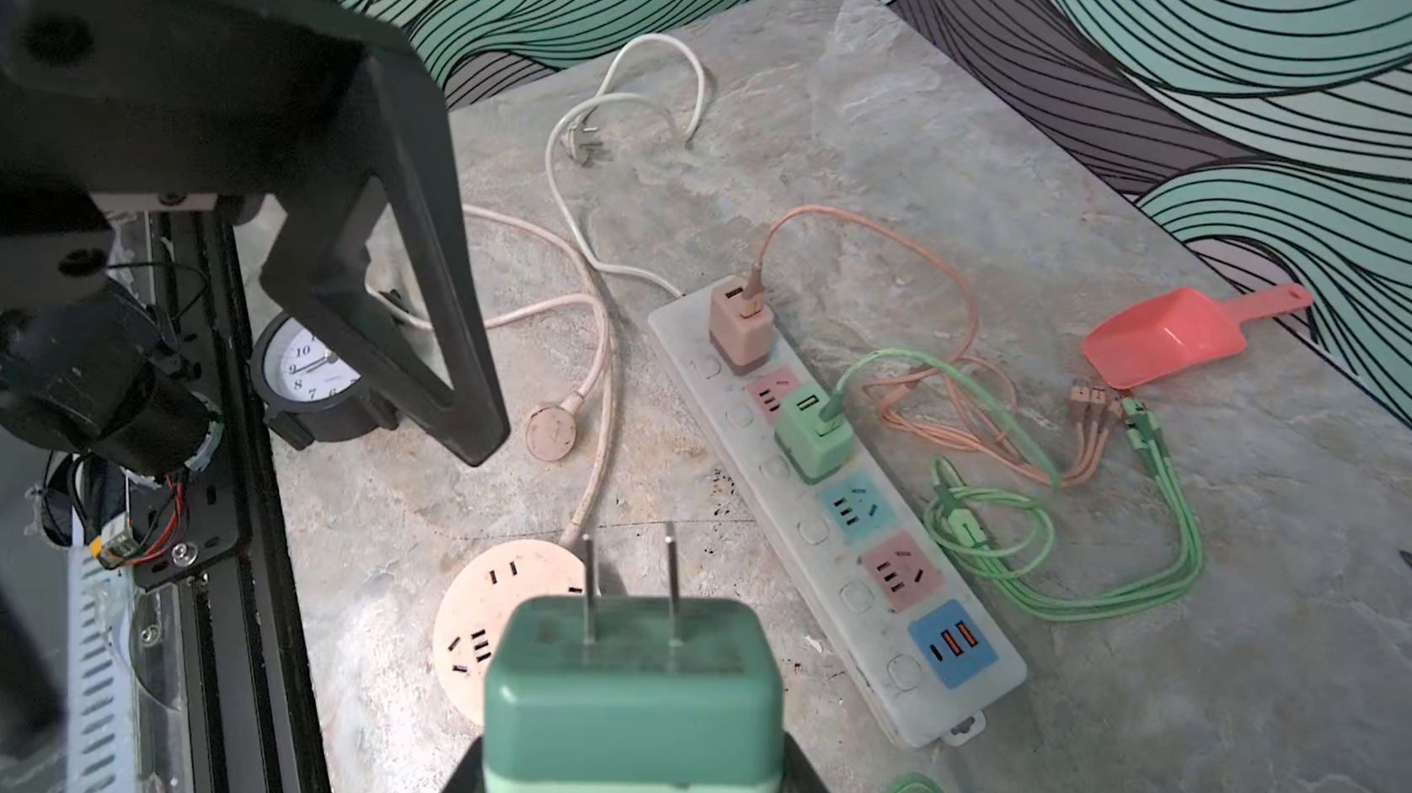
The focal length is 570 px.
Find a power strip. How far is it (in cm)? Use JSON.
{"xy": [923, 648], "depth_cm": 30.7}
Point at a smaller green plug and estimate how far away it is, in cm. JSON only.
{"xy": [817, 441], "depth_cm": 31.4}
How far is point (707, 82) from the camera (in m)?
0.583
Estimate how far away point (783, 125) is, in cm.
54.6
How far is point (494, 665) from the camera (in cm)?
7.6
